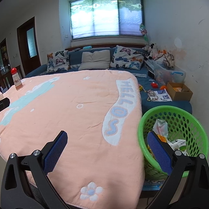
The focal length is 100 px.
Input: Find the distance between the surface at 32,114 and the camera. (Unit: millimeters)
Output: 336 mm.
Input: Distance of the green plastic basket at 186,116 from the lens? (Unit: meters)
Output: It's 0.283 m away.
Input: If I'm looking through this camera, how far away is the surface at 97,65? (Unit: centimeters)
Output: It's about 174.0 cm away.
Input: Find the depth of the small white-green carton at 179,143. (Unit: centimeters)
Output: I'd estimate 20.6 cm.
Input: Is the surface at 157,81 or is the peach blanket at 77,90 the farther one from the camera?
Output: The surface at 157,81.
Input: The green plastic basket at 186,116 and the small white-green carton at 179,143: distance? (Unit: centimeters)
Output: That's roughly 14.6 cm.
